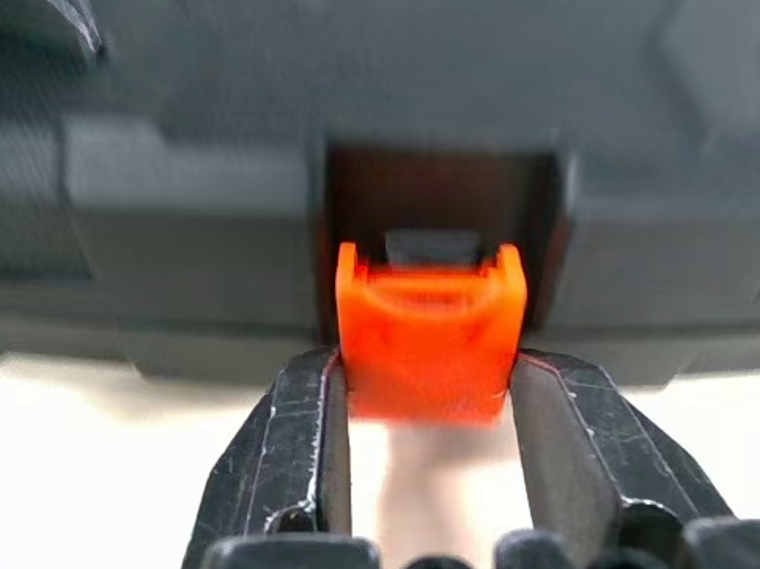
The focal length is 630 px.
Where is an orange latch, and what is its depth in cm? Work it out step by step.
Pixel: (428, 334)
Endpoints: (340, 333), (518, 335)
Span in the image = √((518 - 340)² + (335 - 333)²) = 178 px
True span ≈ 2.9 cm
Depth = focal length × true span / span in the image = 630 × 2.9 / 178 = 10.3 cm
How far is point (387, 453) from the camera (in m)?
0.135
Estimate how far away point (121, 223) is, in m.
0.095
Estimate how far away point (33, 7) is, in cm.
10.1
